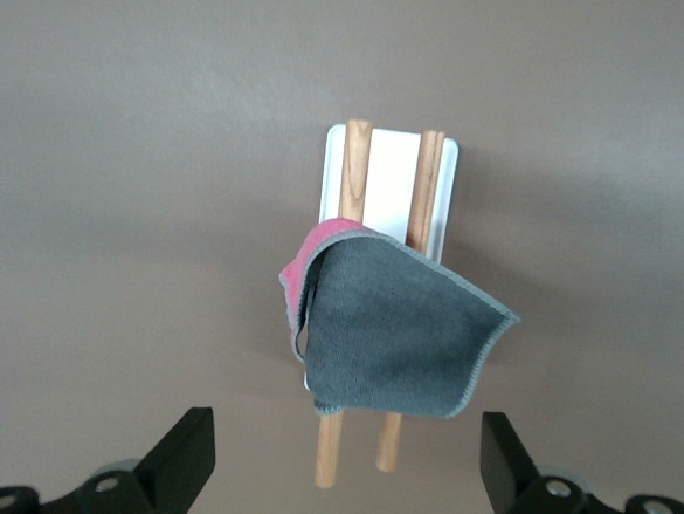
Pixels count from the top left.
Getting the TCP in line with the cloth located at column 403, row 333 takes 2.6 cm right and 1.1 cm up.
Relative to the gripper, the white tray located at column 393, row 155 is on the right.
Depth-wise, along the approach, the cloth lies in front of the fingers by 11.2 cm.
Relative to the camera, the white tray sits at a depth of 36.2 cm.
